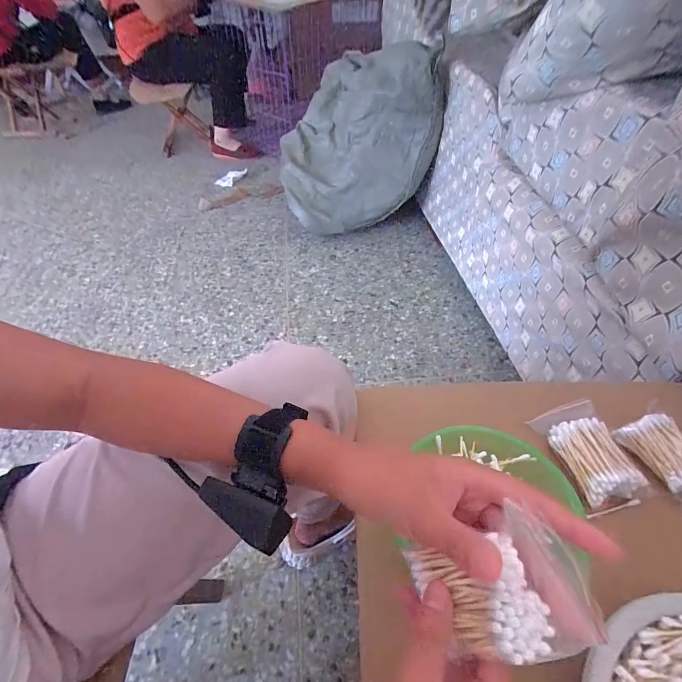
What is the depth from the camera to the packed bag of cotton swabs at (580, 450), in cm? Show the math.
Edge pixels: (555, 408), (627, 506)
True span across the view ~ 12.7 cm
Span in the image = sqrt((627 - 555)**2 + (506 - 408)**2) = 122 px
Focal length ~ 370 px
Distance from the camera = focal length * true span / span in the image = 370 * 12.7 / 122 = 38.5 cm
